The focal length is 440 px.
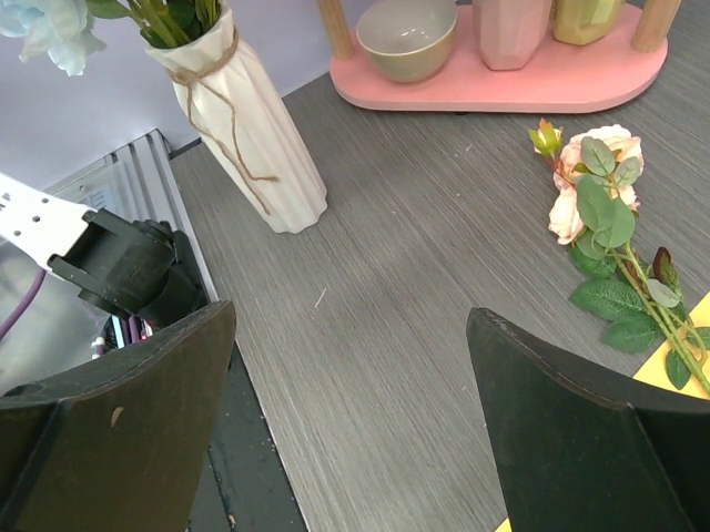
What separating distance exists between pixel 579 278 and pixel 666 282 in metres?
0.067

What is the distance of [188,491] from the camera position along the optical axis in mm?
113

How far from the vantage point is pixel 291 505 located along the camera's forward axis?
0.368 meters

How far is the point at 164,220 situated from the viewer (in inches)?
22.04

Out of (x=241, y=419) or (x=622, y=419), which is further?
(x=241, y=419)

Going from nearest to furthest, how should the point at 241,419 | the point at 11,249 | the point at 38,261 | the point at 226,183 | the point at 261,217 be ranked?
the point at 38,261 < the point at 241,419 < the point at 261,217 < the point at 226,183 < the point at 11,249

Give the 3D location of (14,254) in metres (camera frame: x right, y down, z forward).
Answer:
(-0.477, -0.015, 0.600)

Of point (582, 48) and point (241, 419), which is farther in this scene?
point (582, 48)

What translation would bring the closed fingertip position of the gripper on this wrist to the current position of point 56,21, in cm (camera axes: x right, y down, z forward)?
(-14.6, -13.9, 6.3)

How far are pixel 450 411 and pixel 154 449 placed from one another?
1.047 ft

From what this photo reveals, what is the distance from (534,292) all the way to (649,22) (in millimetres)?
310

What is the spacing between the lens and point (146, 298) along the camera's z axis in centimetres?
38.6

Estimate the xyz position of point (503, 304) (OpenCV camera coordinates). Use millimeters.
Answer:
(137, 36, 407)

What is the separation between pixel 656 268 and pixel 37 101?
2.405ft

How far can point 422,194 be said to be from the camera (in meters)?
0.486

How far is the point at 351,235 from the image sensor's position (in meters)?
0.483

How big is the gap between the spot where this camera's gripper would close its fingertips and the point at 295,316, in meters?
0.311

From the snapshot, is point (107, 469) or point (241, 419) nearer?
point (107, 469)

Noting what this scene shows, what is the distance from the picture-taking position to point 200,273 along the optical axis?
0.507 meters

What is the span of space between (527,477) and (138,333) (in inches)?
19.47

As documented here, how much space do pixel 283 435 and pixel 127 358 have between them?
335 millimetres

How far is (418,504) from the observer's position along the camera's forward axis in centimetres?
34.7

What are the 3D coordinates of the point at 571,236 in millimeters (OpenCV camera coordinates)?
(194, -26, 389)

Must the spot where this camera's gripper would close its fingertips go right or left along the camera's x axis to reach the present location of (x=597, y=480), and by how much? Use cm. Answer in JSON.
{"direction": "right", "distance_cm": 4.2}

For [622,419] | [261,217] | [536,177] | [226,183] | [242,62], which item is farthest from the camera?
[226,183]

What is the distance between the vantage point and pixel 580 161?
384 mm

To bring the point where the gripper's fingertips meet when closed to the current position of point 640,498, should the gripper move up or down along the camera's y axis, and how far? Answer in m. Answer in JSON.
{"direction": "down", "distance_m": 0.016}
